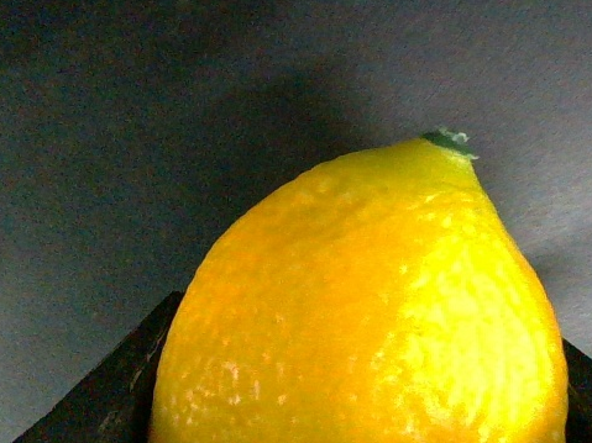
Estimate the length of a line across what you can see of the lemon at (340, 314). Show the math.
Physical span ≈ 5.4 cm
Endpoints: (176, 314), (554, 314)
Span in the image = 554 - 176 = 378 px
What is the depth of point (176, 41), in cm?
12.9
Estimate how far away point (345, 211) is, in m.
0.065
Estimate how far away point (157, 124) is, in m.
0.131
